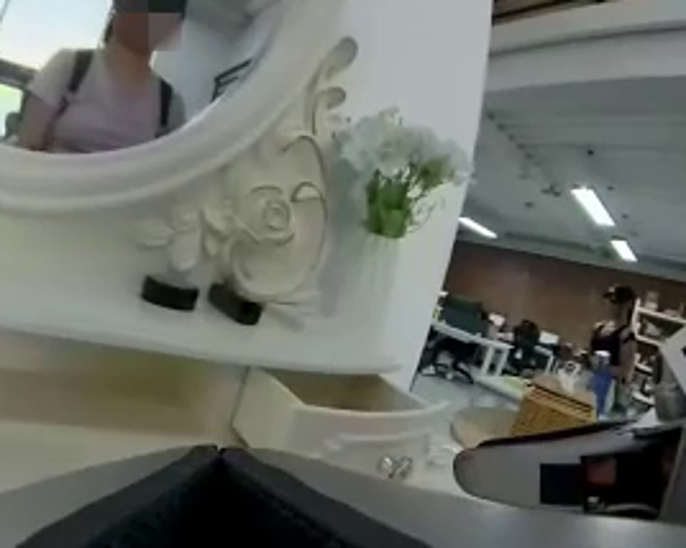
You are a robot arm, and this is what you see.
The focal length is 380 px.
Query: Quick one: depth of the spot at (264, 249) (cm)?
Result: 38.7 centimeters
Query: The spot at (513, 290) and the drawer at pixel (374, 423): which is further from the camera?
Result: the spot at (513, 290)
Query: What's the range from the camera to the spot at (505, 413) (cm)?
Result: 81.1 centimeters
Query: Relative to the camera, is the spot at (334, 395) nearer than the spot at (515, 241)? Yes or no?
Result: yes
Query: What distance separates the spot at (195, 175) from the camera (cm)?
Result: 31.5 centimeters
